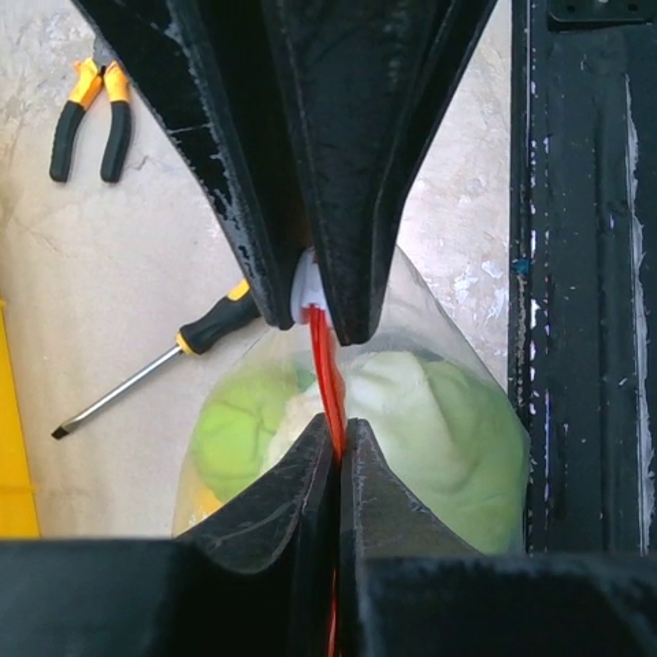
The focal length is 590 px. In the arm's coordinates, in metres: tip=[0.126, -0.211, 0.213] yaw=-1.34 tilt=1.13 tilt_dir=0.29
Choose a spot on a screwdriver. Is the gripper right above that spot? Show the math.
Screwdriver: pixel (234, 311)
Where the gripper would land: (406, 473)
Gap right in the picture ≈ -0.100 m
Gap up in the picture ≈ 0.094 m
Picture right, in the arm's axes = (cos(yaw), sin(yaw)) = (cos(-1.34), sin(-1.34)) = (0.229, -0.973)
Picture up, in the arm's axes = (-sin(yaw), cos(yaw)) = (0.973, 0.229)
Move = gap right · picture right + gap up · picture up = -0.100 · (0.229, -0.973) + 0.094 · (0.973, 0.229) = (0.069, 0.119) m
Goal = tip + move = (0.126, -0.211) + (0.069, 0.119) = (0.195, -0.092) m
Distance to move = √(0.069² + 0.119²) = 0.138 m
Lined up (within 0.02 m)? 0.138 ≥ 0.02, so no
